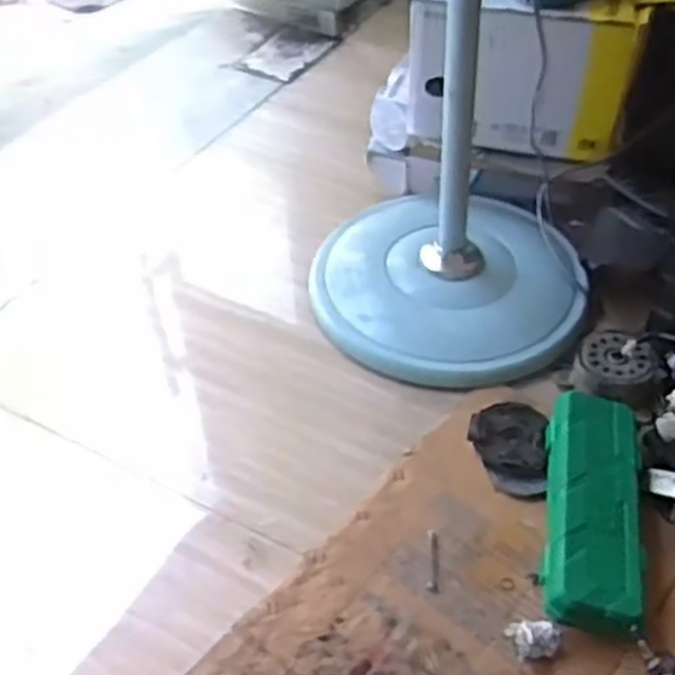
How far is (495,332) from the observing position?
1180 millimetres

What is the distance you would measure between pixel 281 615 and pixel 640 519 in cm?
40.6

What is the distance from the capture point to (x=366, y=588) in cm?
93.9

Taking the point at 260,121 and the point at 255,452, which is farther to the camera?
the point at 260,121

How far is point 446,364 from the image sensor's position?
3.813 feet

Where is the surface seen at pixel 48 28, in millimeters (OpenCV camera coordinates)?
(-738, -794, 2334)

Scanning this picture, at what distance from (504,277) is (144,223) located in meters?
0.650

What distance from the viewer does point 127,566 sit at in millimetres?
977

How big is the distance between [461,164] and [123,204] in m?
0.683

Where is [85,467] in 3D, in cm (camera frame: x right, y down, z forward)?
(-30.5, 15.9, 109.8)

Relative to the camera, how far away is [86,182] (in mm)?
1606

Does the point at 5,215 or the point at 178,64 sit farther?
the point at 178,64

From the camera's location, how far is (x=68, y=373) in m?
1.201

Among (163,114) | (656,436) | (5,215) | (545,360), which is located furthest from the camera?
(163,114)

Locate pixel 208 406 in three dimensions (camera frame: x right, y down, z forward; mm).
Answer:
(-161, 87, 1124)

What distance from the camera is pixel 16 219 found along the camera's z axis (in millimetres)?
1512

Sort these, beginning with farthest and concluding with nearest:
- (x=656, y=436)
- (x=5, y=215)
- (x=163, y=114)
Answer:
1. (x=163, y=114)
2. (x=5, y=215)
3. (x=656, y=436)

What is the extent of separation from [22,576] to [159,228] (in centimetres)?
73.4

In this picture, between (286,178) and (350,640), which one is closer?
(350,640)

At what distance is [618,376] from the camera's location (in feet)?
3.585

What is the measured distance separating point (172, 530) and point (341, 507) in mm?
191

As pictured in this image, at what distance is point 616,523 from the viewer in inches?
36.71

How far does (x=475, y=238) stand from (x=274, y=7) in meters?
0.929
